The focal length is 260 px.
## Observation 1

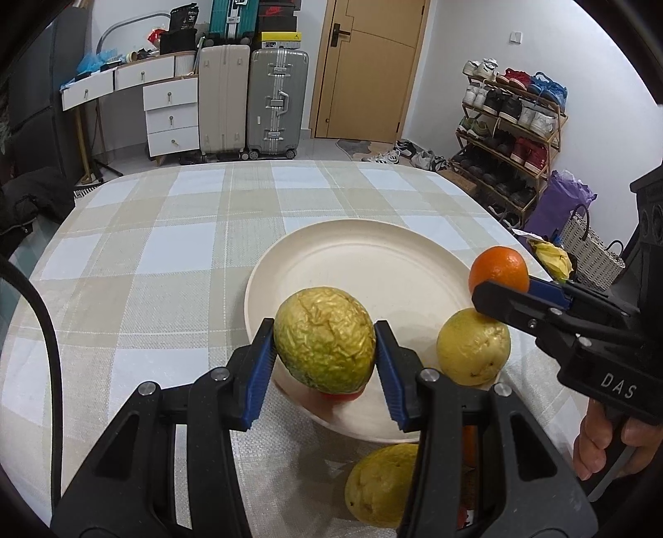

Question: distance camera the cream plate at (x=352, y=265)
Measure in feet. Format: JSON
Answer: {"estimate_ft": 0.9}

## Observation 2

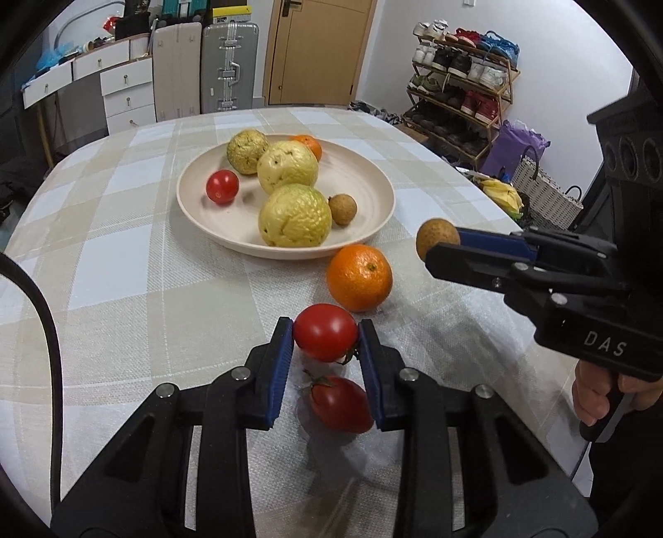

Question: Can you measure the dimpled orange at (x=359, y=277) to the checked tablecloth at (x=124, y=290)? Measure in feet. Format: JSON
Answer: {"estimate_ft": 0.6}

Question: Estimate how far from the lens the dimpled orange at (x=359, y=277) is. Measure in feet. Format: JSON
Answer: {"estimate_ft": 0.5}

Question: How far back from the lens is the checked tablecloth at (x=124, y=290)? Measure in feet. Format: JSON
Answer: {"estimate_ft": 0.5}

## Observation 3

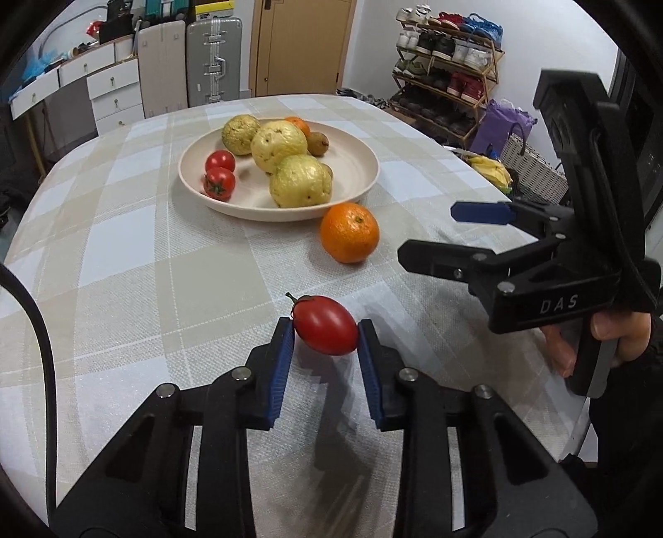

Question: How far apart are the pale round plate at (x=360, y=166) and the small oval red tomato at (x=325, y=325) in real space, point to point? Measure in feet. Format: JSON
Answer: {"estimate_ft": 0.8}

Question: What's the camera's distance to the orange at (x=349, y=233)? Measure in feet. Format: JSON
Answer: {"estimate_ft": 0.6}

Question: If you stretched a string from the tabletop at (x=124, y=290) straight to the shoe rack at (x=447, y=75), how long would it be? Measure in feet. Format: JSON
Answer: {"estimate_ft": 7.2}

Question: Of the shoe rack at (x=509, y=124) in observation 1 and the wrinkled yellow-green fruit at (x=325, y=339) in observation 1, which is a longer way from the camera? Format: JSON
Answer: {"estimate": "shoe rack"}

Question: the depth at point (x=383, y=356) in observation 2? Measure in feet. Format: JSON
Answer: {"estimate_ft": 0.3}

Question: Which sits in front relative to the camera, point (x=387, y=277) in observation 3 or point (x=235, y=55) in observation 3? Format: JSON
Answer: {"estimate": "point (x=387, y=277) in observation 3"}

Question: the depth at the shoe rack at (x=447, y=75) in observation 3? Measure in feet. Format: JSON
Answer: {"estimate_ft": 4.6}

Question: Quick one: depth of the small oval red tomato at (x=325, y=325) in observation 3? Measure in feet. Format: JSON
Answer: {"estimate_ft": 0.4}

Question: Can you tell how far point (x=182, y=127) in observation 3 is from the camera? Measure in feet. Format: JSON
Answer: {"estimate_ft": 1.2}

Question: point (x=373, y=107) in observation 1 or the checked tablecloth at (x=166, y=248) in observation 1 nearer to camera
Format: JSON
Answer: {"estimate": "checked tablecloth at (x=166, y=248) in observation 1"}

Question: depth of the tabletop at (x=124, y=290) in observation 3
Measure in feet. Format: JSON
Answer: {"estimate_ft": 0.5}

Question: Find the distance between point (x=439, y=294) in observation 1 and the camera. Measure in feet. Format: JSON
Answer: {"estimate_ft": 0.8}

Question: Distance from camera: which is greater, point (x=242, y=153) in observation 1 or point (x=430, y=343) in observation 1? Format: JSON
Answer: {"estimate": "point (x=242, y=153) in observation 1"}

